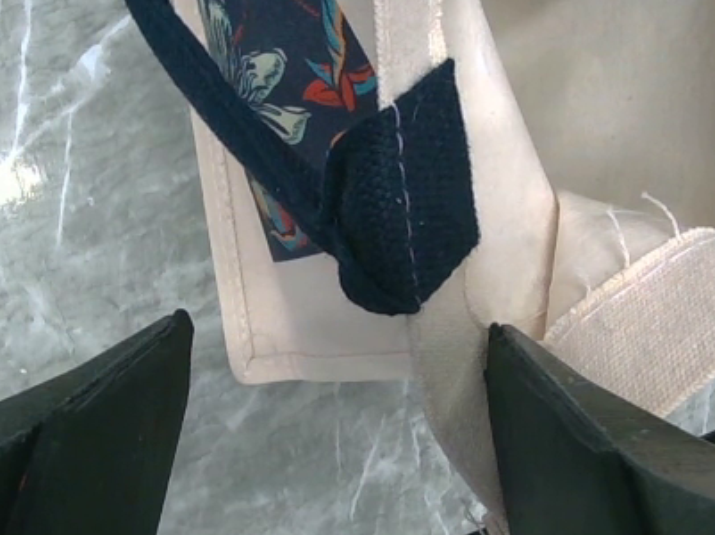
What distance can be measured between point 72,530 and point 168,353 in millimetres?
45

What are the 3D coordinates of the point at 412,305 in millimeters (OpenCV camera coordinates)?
(9, 6, 118)

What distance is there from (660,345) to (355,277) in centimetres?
5.9

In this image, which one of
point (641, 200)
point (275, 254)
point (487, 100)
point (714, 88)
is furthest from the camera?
point (275, 254)

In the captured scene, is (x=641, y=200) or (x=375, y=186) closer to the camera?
(x=375, y=186)

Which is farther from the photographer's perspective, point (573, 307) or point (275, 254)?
point (275, 254)

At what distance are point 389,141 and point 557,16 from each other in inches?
8.07

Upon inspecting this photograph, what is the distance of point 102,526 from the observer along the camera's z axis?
103mm

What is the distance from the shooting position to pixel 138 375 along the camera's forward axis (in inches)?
4.61

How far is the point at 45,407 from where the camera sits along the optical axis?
3.72 inches

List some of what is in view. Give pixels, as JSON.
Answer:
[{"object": "navy handle", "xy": [205, 86]}]

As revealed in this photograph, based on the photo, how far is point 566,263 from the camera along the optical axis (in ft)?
0.50

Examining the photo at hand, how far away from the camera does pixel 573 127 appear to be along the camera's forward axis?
275mm

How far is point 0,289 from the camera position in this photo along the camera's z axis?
0.29 m

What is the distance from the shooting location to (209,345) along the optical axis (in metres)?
0.32

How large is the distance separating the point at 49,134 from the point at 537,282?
0.23 metres

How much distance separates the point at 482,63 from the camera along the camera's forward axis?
139 mm

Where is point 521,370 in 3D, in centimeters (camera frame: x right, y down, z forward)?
(2.8, 1.7, 11.8)
